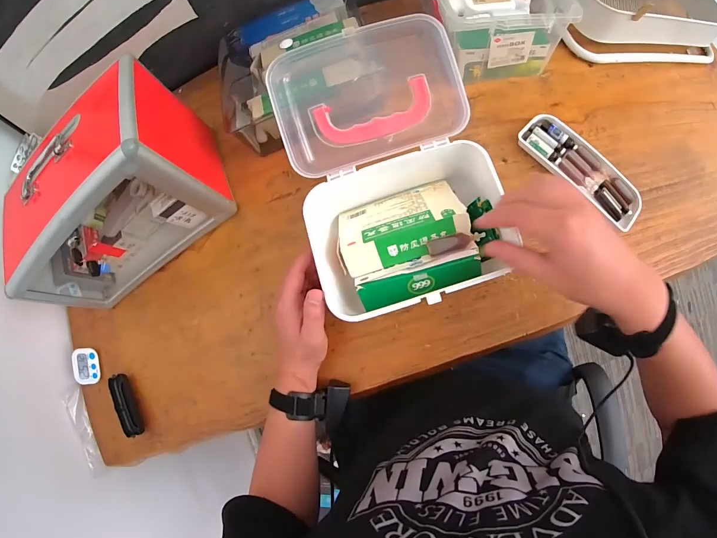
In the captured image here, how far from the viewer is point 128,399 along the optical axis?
51.7 cm

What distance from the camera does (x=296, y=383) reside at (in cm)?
42.5

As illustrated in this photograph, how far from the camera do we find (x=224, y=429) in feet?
1.643

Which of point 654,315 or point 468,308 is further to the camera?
point 468,308

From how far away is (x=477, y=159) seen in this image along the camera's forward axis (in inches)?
15.04

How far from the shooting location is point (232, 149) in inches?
22.13

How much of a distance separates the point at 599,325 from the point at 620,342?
0.029m

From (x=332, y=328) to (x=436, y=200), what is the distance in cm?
21.9

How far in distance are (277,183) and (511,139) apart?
1.161ft

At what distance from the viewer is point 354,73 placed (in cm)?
41.4

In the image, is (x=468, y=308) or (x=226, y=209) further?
(x=226, y=209)

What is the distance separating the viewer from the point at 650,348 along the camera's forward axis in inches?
9.76

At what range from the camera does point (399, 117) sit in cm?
41.8

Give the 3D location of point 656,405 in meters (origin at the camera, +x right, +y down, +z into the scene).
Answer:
(0.326, 0.155, 0.284)

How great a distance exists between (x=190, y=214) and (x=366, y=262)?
274mm

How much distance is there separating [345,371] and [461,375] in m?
0.201

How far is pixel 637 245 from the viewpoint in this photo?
420 mm

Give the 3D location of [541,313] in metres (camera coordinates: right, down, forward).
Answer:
(0.241, 0.060, 0.439)

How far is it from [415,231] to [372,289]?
0.078 m

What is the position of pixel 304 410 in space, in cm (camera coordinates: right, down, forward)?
(-7.0, 17.3, 42.4)
